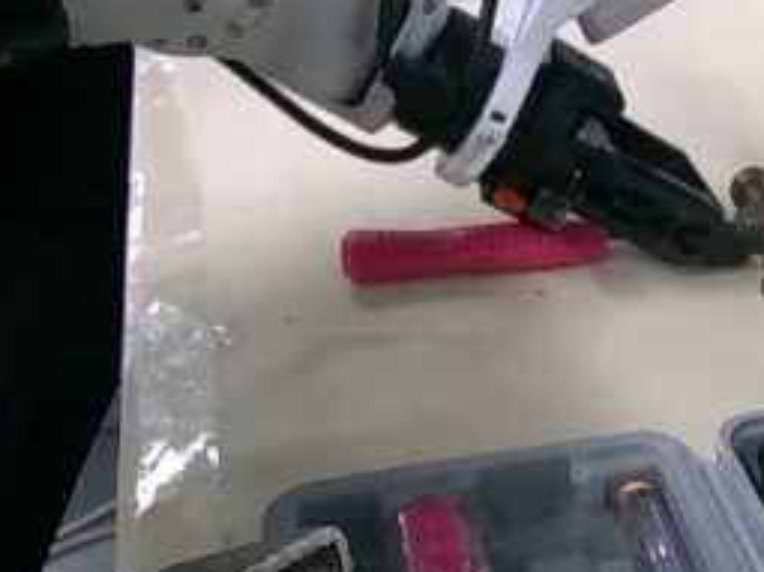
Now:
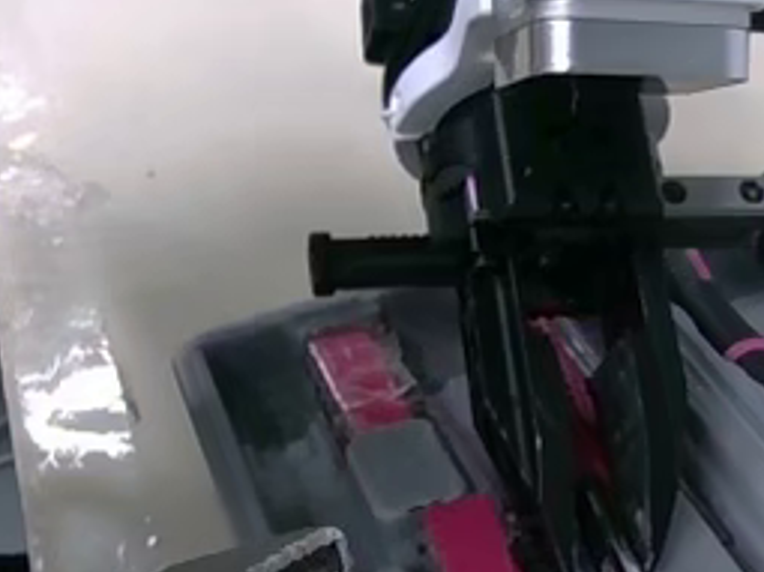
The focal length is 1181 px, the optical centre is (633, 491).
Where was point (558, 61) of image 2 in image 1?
moved
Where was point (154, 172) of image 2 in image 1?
[288, 317]
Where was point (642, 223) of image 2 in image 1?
moved
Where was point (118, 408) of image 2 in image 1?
hidden
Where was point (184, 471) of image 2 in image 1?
out of view
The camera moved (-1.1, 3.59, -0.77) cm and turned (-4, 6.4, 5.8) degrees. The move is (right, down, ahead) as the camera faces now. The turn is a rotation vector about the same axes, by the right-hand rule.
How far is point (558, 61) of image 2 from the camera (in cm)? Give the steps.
Match in image 1: it moved, so can't triangulate
Estimated depth ~ 20.8 cm
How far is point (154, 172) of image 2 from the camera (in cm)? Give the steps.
Match in image 1: (288, 317)
Lens distortion: small
Corrected for the turn = (288, 317) rotated by (4, -6.4, -5.8) degrees = (113, 268)
Parallax in y = 268 - 172 = 96 px
Pixels from centre = 268 - 491 = -223 px
Depth = (focal length * move down - pixels from centre * move ahead) / parallax = (1181 * 3.59 - (-223) * (-0.77)) / 96 = (4239.79 - 171.71) / 96 = 4068.08 / 96 = 42.4 cm
